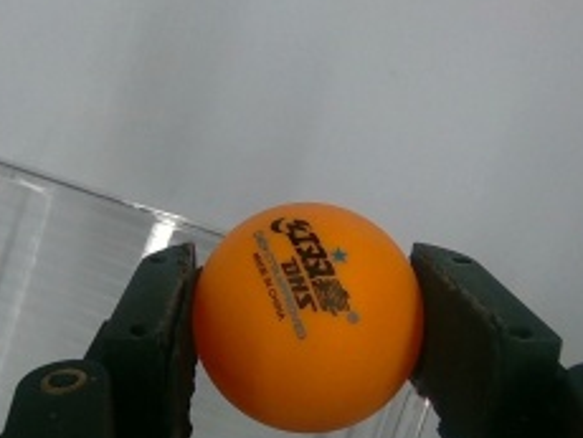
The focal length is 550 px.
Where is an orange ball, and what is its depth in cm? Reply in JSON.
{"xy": [305, 302], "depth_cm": 6.9}
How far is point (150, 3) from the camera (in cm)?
31.0
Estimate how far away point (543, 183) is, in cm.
26.9
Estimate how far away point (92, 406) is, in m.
0.06
